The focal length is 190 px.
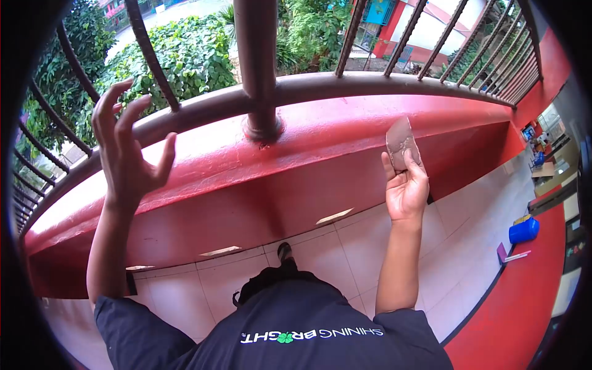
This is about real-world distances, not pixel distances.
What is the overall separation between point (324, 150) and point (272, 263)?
1246 mm

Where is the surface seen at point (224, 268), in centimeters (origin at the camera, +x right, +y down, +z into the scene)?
(-61.3, 65.8, 127.7)

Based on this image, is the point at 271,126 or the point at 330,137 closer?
the point at 271,126

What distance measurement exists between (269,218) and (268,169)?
3.358ft

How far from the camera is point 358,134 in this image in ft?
1.078

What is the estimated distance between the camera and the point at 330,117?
1.103 feet

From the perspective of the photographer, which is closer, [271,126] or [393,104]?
[271,126]

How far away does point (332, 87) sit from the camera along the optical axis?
25.7cm

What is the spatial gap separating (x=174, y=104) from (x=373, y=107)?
1.205 ft

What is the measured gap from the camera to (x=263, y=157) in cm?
28.9

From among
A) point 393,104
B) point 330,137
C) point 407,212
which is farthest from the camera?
point 393,104

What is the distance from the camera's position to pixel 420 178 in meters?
0.257

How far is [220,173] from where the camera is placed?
27.1cm

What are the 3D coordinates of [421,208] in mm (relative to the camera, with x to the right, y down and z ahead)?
(192, 41, 262)

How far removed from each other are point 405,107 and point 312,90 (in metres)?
0.279

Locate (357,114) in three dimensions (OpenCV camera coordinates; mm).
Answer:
(107, -137, 347)

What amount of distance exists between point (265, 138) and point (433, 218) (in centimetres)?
202.3

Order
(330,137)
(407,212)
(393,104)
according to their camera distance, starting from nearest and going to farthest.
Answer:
(407,212), (330,137), (393,104)

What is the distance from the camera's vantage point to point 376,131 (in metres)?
0.337

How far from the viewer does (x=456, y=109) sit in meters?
0.447

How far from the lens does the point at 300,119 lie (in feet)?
1.072

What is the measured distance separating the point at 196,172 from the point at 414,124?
0.454 meters
